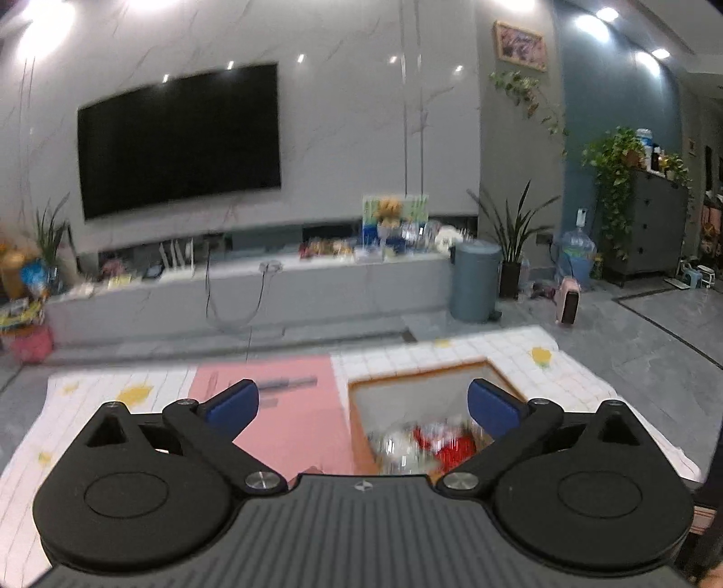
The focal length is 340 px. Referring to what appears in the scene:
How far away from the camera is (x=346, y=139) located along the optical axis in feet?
5.336

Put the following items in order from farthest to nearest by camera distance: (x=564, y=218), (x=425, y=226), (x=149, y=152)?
(x=564, y=218)
(x=425, y=226)
(x=149, y=152)

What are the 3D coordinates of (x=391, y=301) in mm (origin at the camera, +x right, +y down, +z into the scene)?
(151, -4, 1744)

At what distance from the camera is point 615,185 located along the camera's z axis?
1836mm

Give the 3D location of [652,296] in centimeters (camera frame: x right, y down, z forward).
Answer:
(223.3, -5.1, 189.3)

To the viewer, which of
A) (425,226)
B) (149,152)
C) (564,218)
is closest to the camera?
(149,152)

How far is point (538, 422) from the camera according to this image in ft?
0.267

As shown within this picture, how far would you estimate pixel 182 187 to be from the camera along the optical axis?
57.55 inches

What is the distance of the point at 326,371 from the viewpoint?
639 mm

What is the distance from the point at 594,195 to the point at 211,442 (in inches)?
109.28

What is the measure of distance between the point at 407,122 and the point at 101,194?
5.653 feet

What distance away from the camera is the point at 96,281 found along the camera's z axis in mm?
1538

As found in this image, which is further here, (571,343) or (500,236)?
(500,236)

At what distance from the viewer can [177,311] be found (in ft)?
5.013

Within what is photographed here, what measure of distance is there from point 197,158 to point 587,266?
8.040ft

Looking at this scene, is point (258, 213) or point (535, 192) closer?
point (258, 213)

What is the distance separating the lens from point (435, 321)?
1.699 m

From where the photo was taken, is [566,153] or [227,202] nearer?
[227,202]

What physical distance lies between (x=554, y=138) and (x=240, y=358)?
2.315 metres

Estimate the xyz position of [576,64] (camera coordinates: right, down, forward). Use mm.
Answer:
(1567, -1741, 1632)

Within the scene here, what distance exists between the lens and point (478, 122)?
1715 mm

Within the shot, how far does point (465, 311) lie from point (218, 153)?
4.819 feet

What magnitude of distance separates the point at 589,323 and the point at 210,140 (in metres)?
2.212
